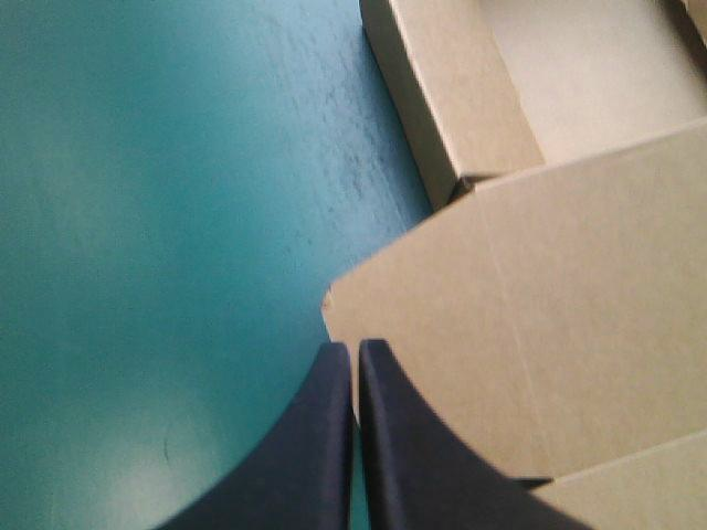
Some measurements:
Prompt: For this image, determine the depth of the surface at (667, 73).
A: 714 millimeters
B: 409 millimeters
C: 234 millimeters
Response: B

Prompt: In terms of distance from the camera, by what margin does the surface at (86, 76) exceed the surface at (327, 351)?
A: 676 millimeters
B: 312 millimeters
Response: B

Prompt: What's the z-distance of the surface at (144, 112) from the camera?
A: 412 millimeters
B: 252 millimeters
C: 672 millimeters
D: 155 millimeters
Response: A

